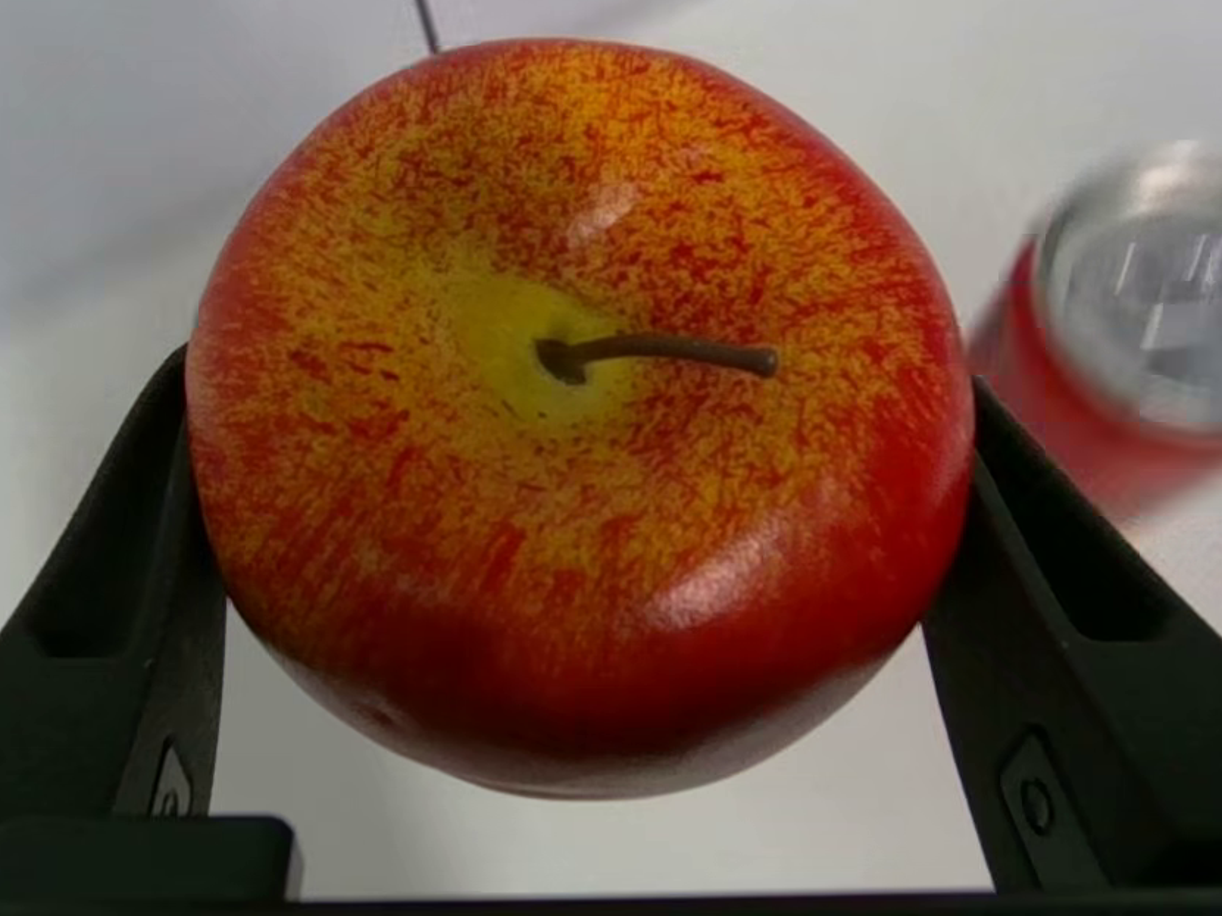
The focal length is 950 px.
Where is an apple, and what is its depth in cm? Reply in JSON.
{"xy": [581, 384], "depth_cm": 8.1}
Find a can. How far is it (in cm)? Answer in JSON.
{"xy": [1183, 325], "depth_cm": 16.8}
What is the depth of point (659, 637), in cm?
7.0
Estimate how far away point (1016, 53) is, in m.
0.374
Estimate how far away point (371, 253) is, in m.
0.085
